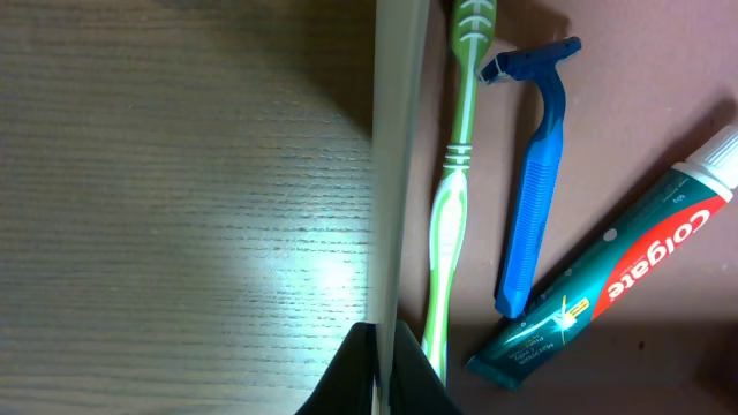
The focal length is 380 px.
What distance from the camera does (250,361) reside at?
0.181 meters

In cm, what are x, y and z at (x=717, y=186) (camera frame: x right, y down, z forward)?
(13.4, -0.8, 14.3)

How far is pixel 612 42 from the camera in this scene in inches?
5.27

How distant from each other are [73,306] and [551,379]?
0.232 metres

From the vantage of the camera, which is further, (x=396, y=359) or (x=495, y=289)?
(x=495, y=289)

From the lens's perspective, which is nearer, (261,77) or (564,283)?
(261,77)

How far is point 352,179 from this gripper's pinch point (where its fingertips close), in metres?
0.070

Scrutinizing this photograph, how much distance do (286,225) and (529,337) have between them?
0.122 m

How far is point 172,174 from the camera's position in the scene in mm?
144

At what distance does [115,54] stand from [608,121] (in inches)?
7.15

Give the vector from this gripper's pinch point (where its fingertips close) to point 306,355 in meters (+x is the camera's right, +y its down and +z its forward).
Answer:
(-0.031, 0.038, 0.086)

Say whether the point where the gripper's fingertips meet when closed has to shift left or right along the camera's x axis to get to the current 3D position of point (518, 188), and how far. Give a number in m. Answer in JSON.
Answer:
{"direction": "right", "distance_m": 0.060}

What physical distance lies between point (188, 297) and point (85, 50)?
0.337 ft

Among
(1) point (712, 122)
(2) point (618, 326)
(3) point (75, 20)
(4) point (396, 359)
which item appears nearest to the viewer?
(4) point (396, 359)

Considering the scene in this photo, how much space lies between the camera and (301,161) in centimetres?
14.5

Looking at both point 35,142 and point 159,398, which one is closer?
point 35,142

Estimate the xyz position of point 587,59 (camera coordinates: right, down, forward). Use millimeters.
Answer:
(79, -54, 136)

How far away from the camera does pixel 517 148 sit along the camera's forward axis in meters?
0.147

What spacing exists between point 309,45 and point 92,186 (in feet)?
0.328

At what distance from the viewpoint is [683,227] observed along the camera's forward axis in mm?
148

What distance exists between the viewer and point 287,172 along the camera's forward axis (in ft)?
0.480

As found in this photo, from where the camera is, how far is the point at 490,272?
0.168 metres

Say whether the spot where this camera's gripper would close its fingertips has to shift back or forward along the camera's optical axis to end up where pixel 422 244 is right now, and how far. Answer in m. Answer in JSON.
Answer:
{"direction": "forward", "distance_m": 0.063}

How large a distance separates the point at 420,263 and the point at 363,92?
74 mm

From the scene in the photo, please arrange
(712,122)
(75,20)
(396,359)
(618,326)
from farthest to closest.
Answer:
1. (618,326)
2. (712,122)
3. (75,20)
4. (396,359)

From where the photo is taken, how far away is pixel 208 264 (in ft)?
0.523

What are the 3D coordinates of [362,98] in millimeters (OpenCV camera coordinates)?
(-3, -40, 138)
